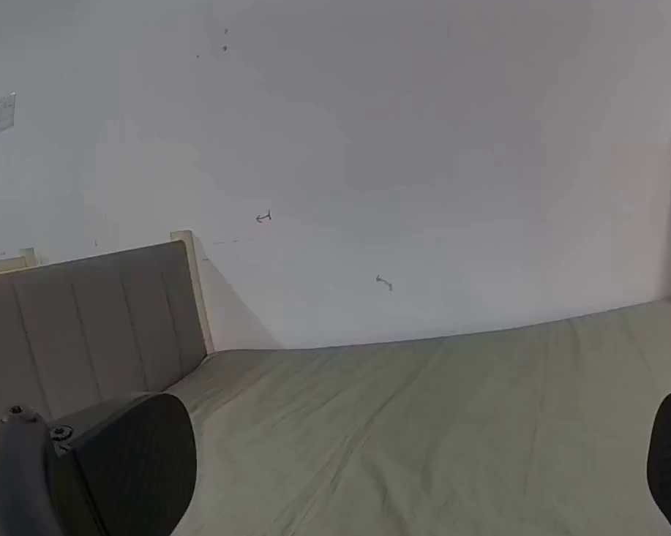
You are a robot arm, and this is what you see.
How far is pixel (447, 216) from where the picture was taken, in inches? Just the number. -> 42.6
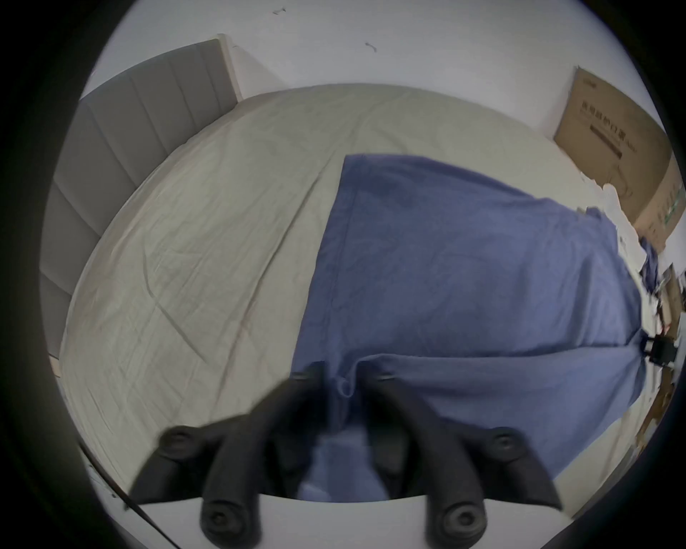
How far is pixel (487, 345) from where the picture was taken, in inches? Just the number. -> 4.8
